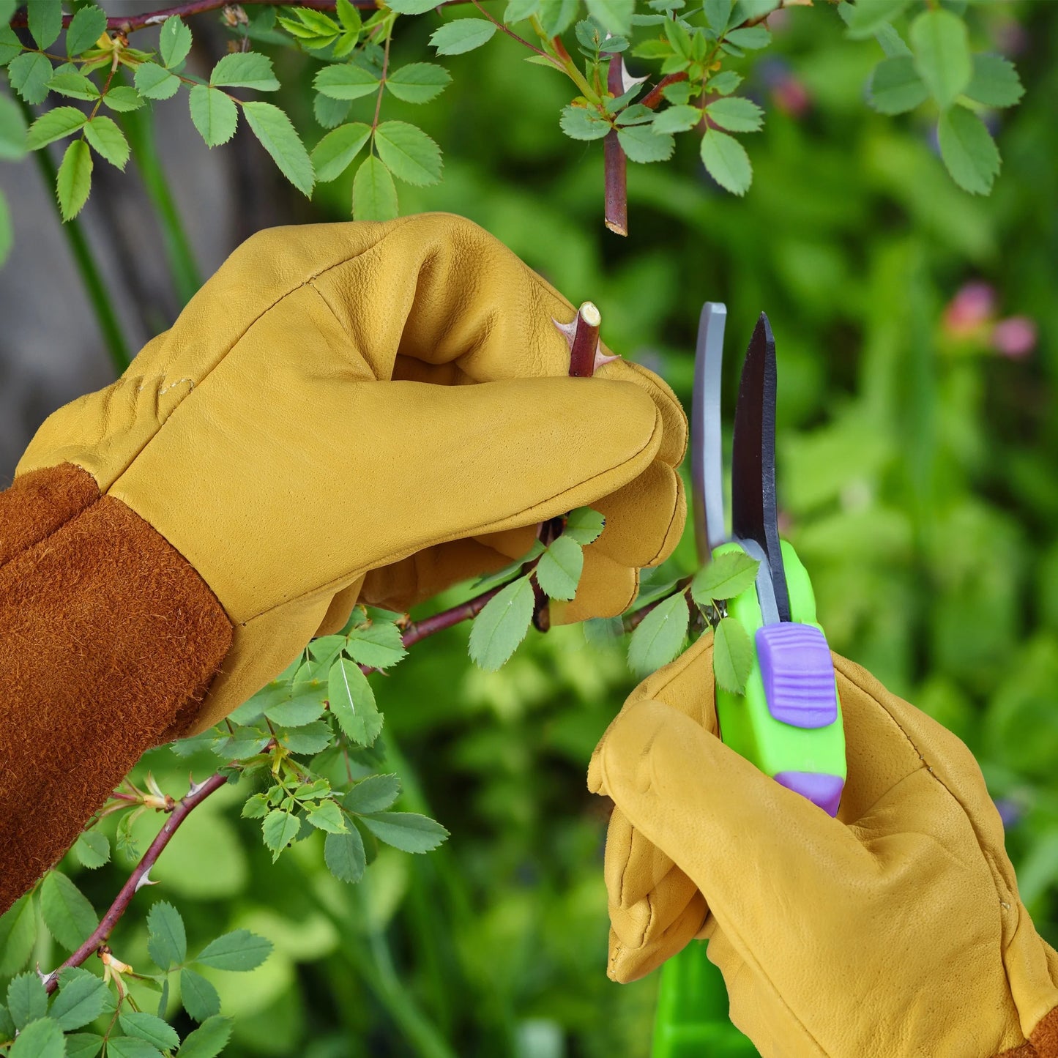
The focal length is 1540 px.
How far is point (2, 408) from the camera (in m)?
0.705
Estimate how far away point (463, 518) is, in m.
0.364
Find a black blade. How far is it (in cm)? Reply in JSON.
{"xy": [758, 458], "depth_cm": 38.5}
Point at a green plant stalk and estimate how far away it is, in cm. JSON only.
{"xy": [85, 264], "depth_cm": 55.9}
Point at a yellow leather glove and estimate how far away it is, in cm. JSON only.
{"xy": [371, 436], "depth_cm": 36.0}
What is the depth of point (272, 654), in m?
0.374
